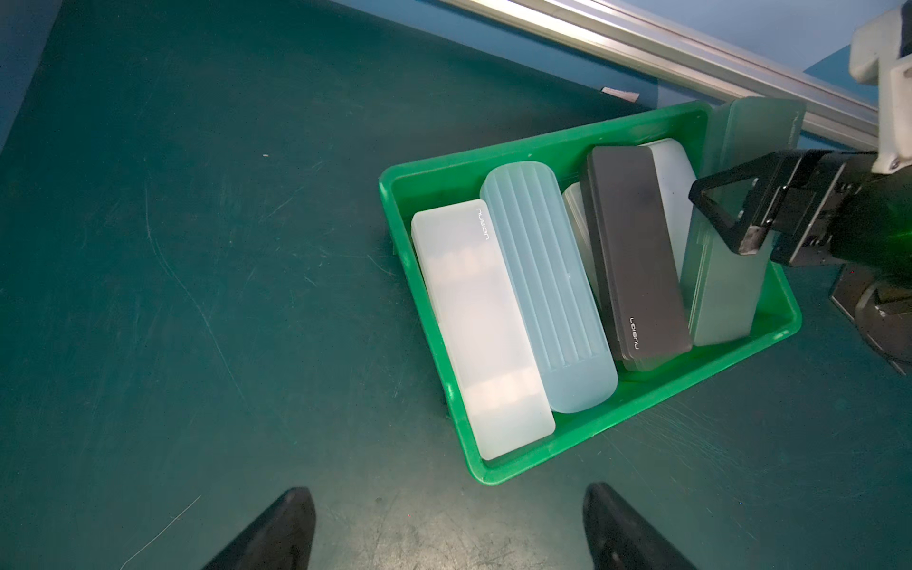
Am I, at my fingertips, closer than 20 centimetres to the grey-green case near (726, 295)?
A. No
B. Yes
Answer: A.
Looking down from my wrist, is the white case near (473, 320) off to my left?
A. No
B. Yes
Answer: A.
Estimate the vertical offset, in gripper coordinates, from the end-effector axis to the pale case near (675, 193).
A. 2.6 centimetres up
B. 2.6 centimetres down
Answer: A.
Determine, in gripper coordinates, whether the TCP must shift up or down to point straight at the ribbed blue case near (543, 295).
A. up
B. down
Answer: B.
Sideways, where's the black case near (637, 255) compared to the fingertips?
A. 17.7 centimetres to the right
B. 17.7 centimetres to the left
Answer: A.
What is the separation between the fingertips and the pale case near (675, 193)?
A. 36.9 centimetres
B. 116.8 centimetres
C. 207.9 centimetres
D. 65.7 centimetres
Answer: A.
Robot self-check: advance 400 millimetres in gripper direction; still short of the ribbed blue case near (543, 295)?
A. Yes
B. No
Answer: B.
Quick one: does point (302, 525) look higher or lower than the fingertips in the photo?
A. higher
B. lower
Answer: B.
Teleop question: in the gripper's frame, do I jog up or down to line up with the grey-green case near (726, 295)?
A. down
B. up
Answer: A.
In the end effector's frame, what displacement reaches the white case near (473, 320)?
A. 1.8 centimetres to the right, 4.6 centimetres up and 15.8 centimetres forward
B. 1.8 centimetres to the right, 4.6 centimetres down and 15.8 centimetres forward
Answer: B.
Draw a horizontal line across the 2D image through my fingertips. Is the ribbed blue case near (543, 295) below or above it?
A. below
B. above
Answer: B.
